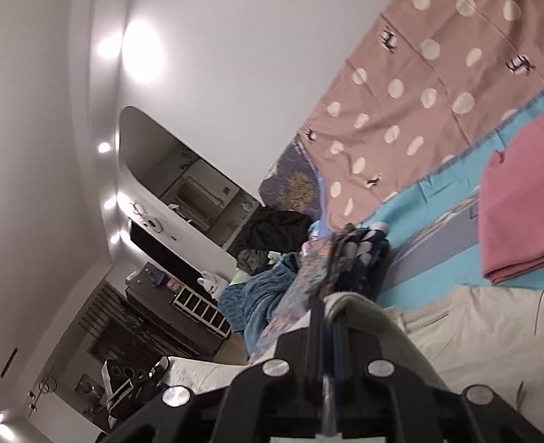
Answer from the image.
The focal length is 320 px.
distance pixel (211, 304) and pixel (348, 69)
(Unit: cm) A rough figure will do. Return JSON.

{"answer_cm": 400}

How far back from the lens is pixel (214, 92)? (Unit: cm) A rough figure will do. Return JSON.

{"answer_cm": 181}

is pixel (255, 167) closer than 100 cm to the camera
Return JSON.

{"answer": false}

